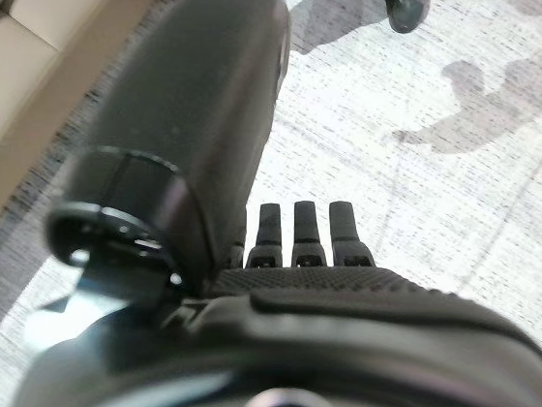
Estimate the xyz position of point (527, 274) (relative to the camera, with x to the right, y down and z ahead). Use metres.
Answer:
(0.561, 0.155, 0.663)

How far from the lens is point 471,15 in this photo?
1.983 ft

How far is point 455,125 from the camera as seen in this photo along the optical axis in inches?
24.10

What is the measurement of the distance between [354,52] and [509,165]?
15.68 inches

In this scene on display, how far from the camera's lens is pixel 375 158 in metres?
0.617

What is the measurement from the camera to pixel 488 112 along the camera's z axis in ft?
2.010

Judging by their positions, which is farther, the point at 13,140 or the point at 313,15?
the point at 313,15

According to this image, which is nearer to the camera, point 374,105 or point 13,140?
point 13,140

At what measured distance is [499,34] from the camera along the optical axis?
609 millimetres

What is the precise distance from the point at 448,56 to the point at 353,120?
22.8 centimetres

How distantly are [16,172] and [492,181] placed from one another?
917 mm

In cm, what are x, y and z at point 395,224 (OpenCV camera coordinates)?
(26.1, 4.3, 62.9)

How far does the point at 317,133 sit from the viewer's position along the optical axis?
2.021 feet

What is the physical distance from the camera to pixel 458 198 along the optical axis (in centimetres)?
62.5

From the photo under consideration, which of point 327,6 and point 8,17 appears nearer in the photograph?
point 8,17

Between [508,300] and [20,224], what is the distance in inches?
41.88

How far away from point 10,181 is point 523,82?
1.009 meters

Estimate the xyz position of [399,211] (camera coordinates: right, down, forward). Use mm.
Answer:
(268, 16, 626)

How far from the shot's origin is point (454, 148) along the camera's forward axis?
615 mm

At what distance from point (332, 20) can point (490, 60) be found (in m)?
0.332

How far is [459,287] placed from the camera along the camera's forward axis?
650 mm
